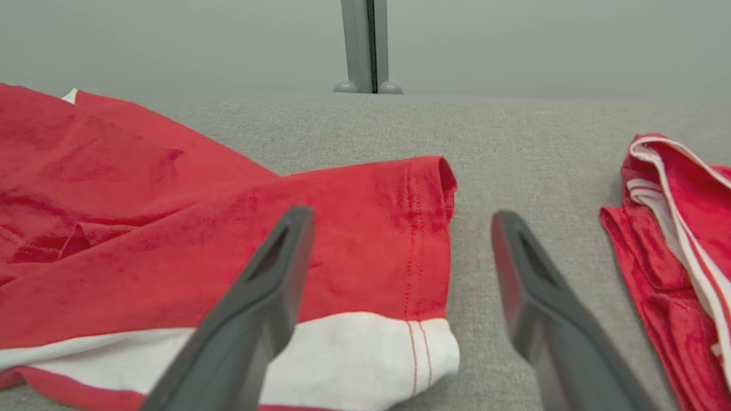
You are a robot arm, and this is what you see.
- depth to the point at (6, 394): 20 cm.
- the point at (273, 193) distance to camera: 24 cm.
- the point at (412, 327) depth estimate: 17 cm.
